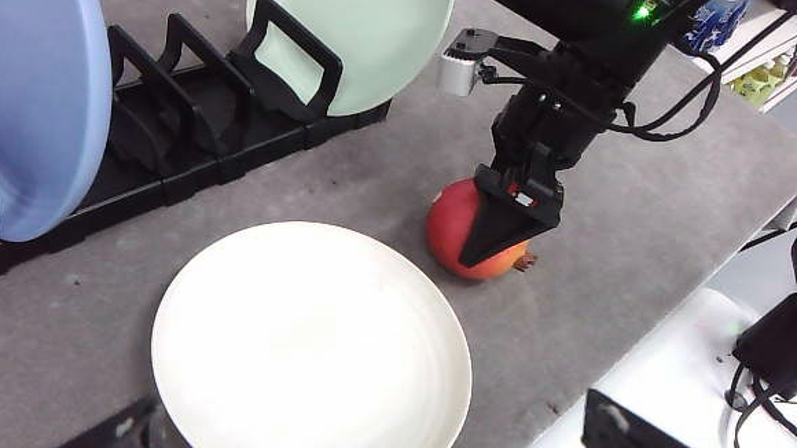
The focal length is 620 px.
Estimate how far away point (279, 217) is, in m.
0.494
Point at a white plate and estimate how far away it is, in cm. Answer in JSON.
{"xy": [312, 357], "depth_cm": 41.6}
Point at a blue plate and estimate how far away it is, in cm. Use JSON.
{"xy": [14, 33], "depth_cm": 37.2}
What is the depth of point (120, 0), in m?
0.610
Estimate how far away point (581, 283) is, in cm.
53.8
